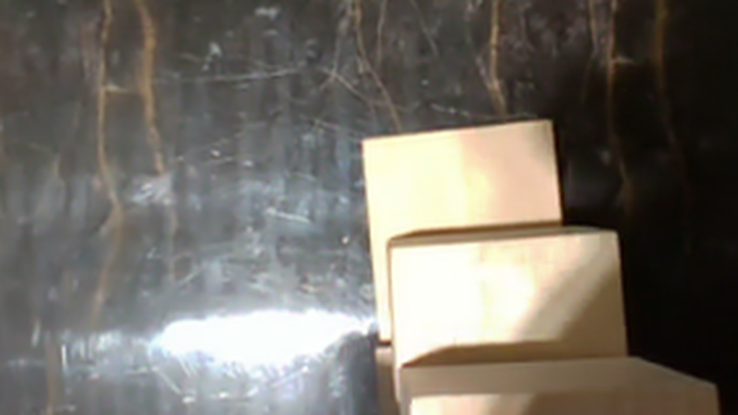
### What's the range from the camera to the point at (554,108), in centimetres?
Depth: 33.9 cm.

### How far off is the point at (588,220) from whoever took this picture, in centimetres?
33.8 cm or so.

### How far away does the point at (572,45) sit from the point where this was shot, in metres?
Estimated at 0.339 m.

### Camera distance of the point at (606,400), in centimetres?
Estimated at 17.4 cm.

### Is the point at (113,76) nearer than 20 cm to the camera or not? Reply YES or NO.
NO

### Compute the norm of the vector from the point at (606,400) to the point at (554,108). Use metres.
The distance is about 0.176 m.

